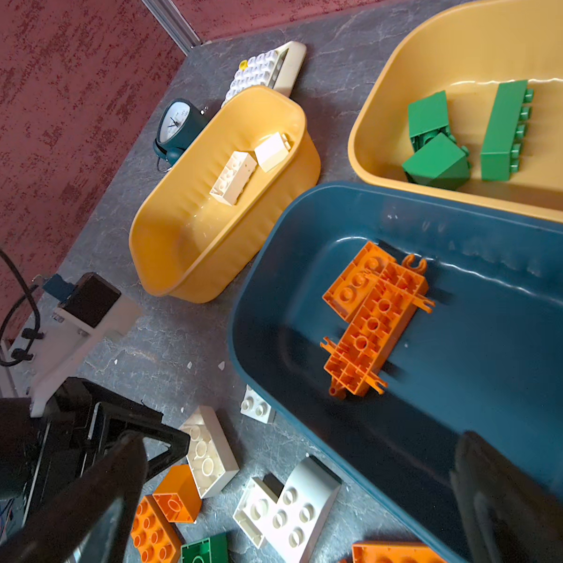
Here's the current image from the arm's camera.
What's the actual width across the white block @ (211, 458), in centimetres? Round it. Number only. 4
For this image, determine the depth of the green brick @ (502, 145). I need it in centimetres. Round it. Number only. 23
What is the distance between the camera and the orange brick @ (176, 495), in centimetres? Round it. Number only. 27
